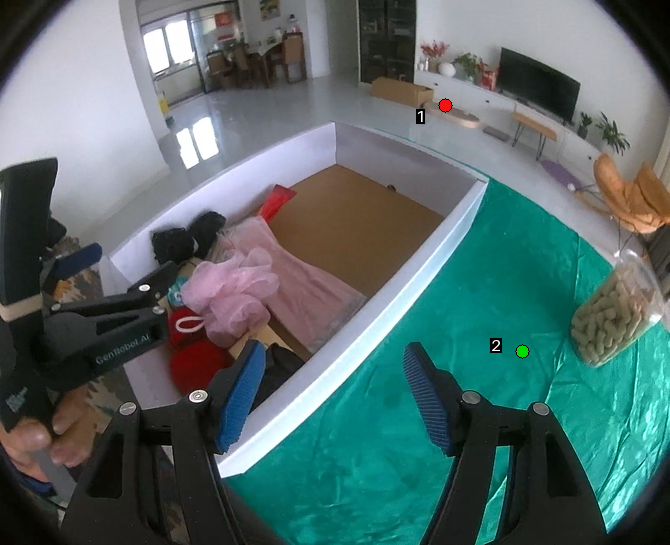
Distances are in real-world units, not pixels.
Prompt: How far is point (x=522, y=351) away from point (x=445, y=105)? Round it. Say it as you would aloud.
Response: two hundred ninety-one centimetres

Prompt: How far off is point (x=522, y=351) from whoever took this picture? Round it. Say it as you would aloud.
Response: twenty-five centimetres

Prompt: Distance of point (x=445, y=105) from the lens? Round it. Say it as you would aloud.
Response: two hundred sixteen centimetres

